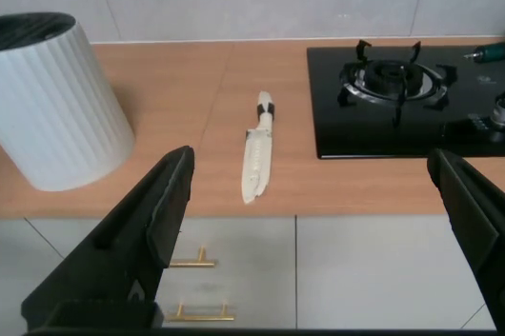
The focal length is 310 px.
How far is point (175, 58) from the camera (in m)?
0.692
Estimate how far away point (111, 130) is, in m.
0.453
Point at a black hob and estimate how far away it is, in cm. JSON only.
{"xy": [409, 101], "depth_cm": 56.0}
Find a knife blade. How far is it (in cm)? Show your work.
Position in the image: (258, 136)
Edges: (246, 146), (270, 148)
Apparent size = √((270 − 246)² + (148 − 146)²) = 24 px
Actual size ≈ 3.8 cm
Distance from the camera = focal length × actual size / apparent size = 310 × 3.8 / 24 = 49.1 cm
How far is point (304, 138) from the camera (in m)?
0.491
